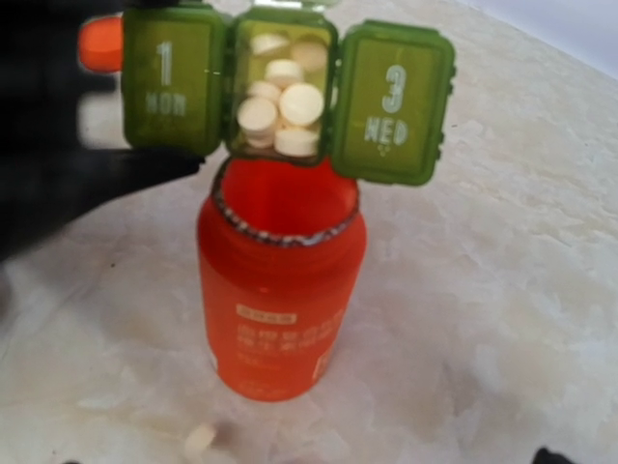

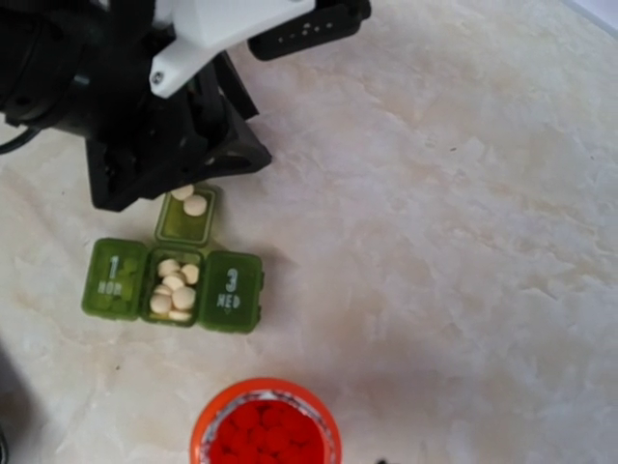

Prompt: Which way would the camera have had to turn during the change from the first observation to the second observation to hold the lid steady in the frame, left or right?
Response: left

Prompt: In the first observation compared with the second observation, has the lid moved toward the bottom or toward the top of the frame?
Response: toward the top

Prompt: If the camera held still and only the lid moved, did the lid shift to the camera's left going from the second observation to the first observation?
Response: no

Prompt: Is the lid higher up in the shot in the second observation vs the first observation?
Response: no

